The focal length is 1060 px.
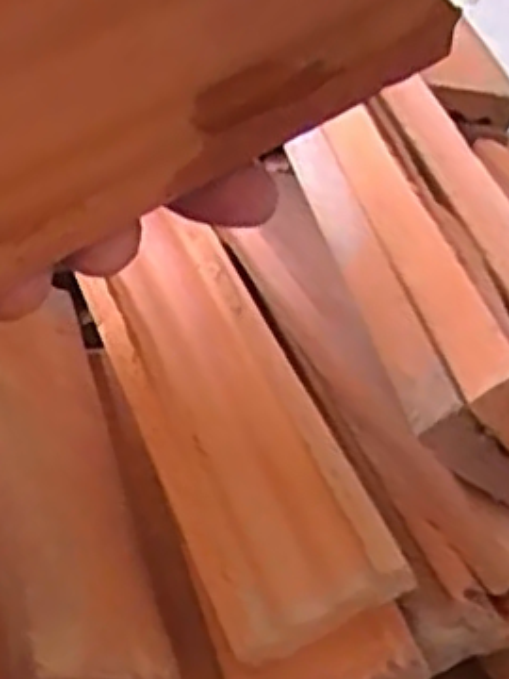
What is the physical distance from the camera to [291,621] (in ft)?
1.097

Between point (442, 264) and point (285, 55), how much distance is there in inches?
5.71

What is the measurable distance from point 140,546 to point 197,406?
0.060 metres

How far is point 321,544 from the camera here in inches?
13.61

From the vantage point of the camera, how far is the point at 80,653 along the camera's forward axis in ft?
1.119

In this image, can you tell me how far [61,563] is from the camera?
1.209 ft

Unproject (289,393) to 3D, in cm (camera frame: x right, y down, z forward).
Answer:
(1.2, 1.9, 38.1)

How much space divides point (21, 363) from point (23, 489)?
76 millimetres

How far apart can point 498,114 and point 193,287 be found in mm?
183

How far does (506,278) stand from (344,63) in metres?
0.180

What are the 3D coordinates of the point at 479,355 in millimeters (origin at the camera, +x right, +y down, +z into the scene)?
(64, 5, 312)

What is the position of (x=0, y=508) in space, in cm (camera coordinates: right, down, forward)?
(-9.7, 6.4, 39.4)

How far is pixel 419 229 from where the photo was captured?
0.351m

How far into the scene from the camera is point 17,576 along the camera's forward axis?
359 mm

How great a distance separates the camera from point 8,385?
0.426 m

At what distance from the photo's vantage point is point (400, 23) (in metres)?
0.223

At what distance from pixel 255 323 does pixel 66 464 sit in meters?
0.094

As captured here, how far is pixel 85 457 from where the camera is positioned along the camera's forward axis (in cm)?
42.8
